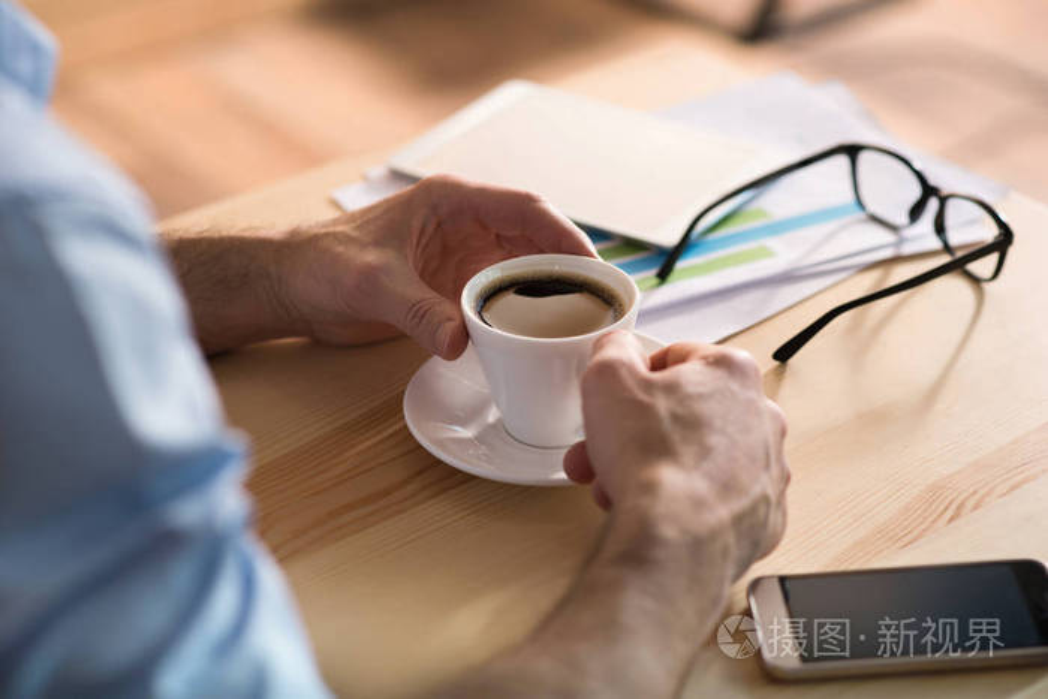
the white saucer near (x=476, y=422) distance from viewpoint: 74.5 centimeters
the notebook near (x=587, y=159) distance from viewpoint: 91.9 centimeters
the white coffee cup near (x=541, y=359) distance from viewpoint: 69.6 centimeters
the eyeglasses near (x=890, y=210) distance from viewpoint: 89.1 centimeters
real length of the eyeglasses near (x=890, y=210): 16.6 centimeters
